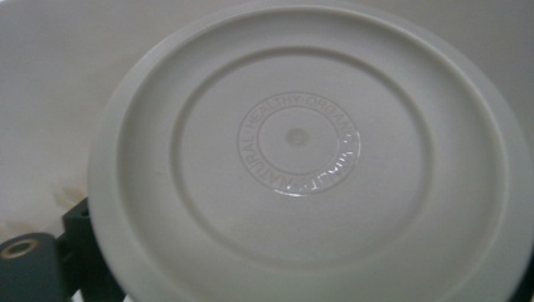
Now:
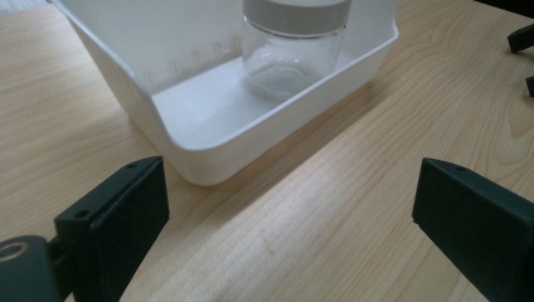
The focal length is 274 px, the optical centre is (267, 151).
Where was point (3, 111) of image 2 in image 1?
out of view
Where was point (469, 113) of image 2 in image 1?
out of view
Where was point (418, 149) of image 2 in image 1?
out of view
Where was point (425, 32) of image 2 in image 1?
out of view
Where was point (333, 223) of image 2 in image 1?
out of view
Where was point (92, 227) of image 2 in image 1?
on the gripper
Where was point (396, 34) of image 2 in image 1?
out of view
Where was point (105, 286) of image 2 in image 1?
on the gripper
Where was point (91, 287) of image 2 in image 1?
on the gripper
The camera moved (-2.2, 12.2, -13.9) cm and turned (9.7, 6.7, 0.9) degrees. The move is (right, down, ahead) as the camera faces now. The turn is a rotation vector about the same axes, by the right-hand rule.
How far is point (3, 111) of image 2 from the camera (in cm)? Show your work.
Same point in image 1: out of view, so can't triangulate
Depth by eye ~ 22.7 cm
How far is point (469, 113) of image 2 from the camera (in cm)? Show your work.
Same point in image 1: out of view, so can't triangulate
Depth by eye ~ 25.2 cm
